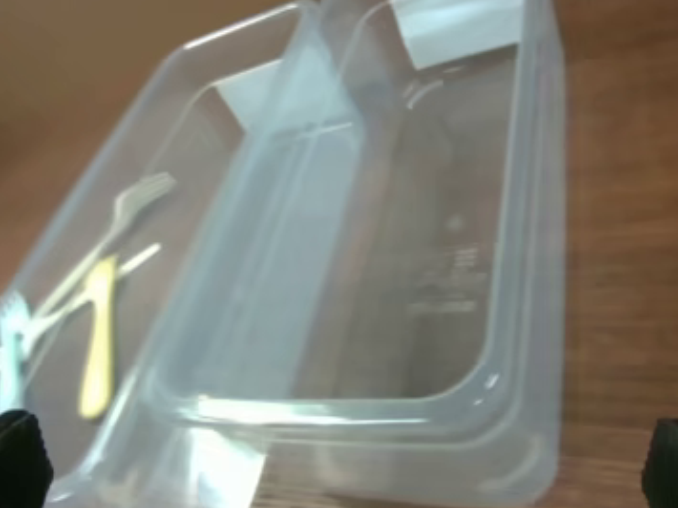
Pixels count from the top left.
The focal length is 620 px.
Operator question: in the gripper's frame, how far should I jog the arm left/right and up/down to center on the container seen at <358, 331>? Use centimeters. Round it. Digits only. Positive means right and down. 1, 11
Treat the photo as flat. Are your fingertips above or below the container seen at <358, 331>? below
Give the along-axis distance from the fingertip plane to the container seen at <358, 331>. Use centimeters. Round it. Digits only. 19
